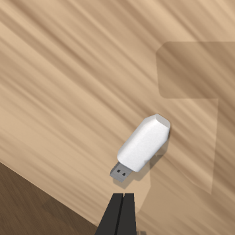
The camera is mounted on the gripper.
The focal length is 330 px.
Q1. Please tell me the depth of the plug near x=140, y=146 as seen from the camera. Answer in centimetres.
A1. Approx. 16.7 cm

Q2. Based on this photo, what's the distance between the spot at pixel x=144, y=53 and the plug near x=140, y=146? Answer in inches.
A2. Approx. 1.8 in

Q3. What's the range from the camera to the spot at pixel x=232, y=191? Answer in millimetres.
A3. Approx. 189 mm

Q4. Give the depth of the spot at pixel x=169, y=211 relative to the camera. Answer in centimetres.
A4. Approx. 20.2 cm

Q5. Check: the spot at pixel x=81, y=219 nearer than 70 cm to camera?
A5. No

